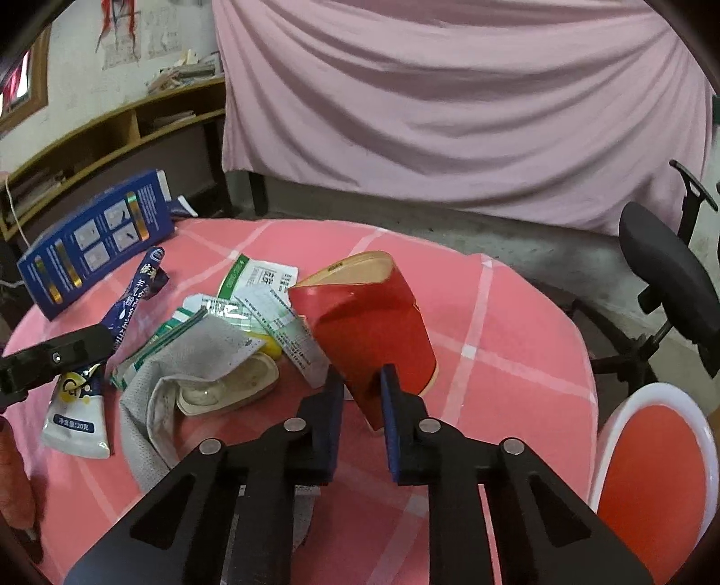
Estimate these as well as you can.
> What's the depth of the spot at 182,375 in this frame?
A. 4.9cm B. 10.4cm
B
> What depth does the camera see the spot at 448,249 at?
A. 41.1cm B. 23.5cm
B
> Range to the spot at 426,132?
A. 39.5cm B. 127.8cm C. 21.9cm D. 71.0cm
D
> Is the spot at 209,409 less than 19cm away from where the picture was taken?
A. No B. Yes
B
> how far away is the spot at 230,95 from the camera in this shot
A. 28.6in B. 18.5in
A
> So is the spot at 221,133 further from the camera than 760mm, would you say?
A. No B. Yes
B
